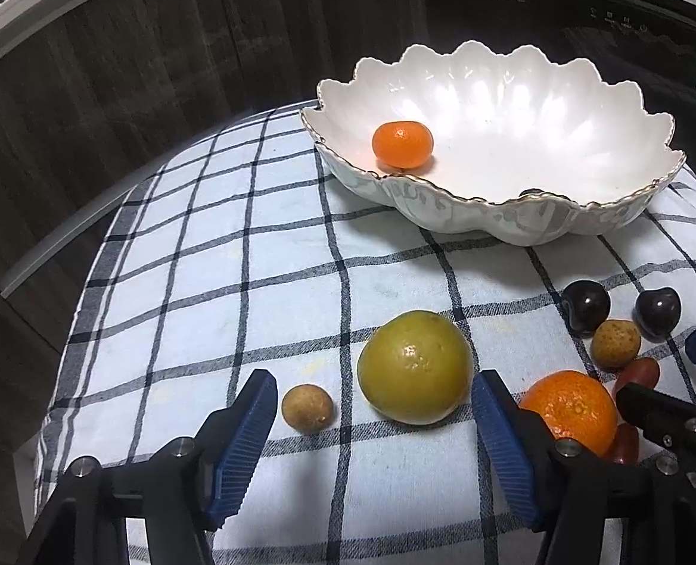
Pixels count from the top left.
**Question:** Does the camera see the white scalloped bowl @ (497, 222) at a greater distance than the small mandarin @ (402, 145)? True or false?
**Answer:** false

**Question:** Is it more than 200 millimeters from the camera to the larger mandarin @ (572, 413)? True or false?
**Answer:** false

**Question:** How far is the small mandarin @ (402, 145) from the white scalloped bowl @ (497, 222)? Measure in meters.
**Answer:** Somewhere around 0.114 meters.

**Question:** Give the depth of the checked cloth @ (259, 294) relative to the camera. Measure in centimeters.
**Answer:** About 22.3 centimeters.

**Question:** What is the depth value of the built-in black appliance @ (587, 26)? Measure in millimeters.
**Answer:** Around 363 millimeters.

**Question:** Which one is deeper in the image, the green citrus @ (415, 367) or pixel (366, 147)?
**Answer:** Pixel (366, 147) sits farther back.

